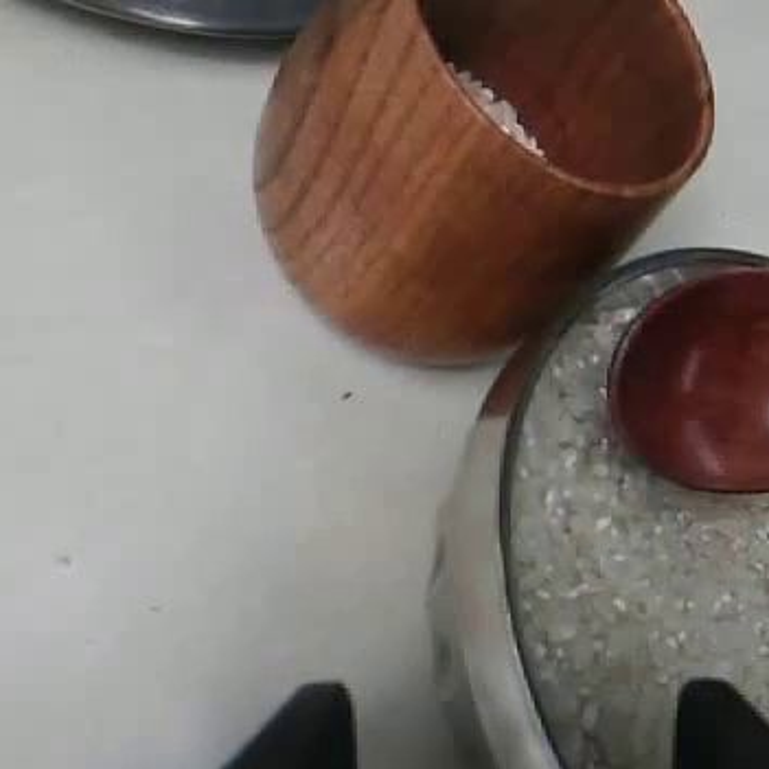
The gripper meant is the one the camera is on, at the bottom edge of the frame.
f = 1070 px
Measure how far the bowl located at (441, 239) is from the gripper's fingertips. I need it in centimeters. Round it. Reply in plain English.

Straight-line range from the fingertips to the bowl located at (441, 239): 10 cm.

Measure the gap from the fingertips to the dark wooden spoon. I need it in centimeters. Round it. Answer in a sentence.

Right now, the dark wooden spoon is 10 cm from the gripper tips.

